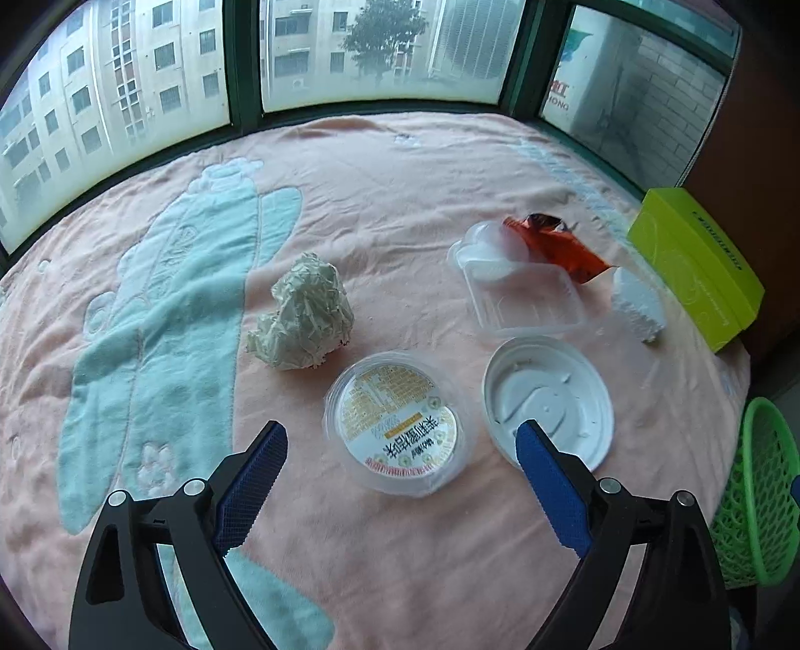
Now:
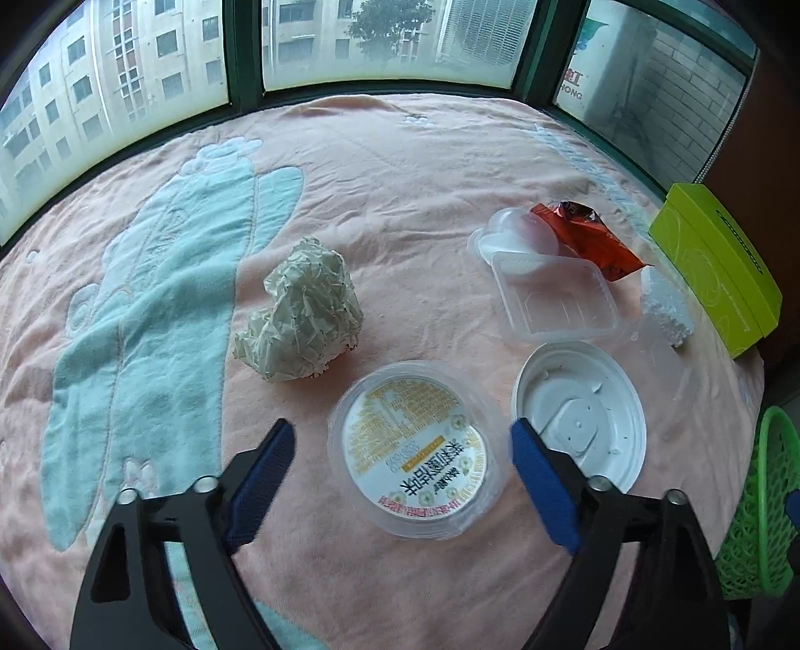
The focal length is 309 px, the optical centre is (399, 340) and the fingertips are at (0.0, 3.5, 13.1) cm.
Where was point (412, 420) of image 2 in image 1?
[394, 399]
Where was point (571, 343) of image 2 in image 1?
[538, 338]
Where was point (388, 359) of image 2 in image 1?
[375, 352]
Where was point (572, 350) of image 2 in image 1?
[539, 344]
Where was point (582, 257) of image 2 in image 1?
[551, 263]
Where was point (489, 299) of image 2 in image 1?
[465, 302]
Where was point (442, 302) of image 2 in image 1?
[423, 306]
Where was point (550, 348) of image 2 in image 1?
[519, 342]
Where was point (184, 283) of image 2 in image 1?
[199, 292]
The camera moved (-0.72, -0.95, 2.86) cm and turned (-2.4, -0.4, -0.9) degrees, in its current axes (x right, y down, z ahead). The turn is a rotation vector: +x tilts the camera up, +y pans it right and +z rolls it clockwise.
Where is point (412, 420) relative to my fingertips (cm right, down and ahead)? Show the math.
Same point in image 1: (394, 399)
Lens distortion: small
Corrected for the turn = (394, 399) rotated by (2.4, 0.4, 0.9) degrees = (395, 386)
Parallax in y = 386 - 420 = -34 px
Pixels from centre = 386 - 340 = 46 px
Depth = (focal length * move down - pixels from centre * move ahead) / parallax = (309 * (-0.95) - 46 * 2.86) / (-34) = (-293.55 - 131.56) / (-34) = -425.11 / (-34) = 12.5 cm
Right of the camera = (x - centre x) * depth / focal length = (412 - 399) * 12.5 / 309 = 0.5 cm
Down from the camera = (y - centre y) * depth / focal length = (420 - 340) * 12.5 / 309 = 3.2 cm
From the fingertips = (right, down, depth) - fingertips = (0.5, 3.2, 12.5) - (0.0, 3.5, 13.1) = (0.5, -0.3, -0.6) cm
Would the fingertips close on that exact spot? yes
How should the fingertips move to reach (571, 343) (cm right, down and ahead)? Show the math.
Same point in image 1: (538, 338)
Lens distortion: too large to triangulate
Depth: about 16.4 cm
Right of the camera: about 10.3 cm
Down from the camera: about 0.2 cm
From the fingertips = (right, down, depth) - fingertips = (10.3, 0.2, 16.4) - (0.0, 3.5, 13.1) = (10.3, -3.3, 3.3) cm
Would the fingertips close on that exact spot? no
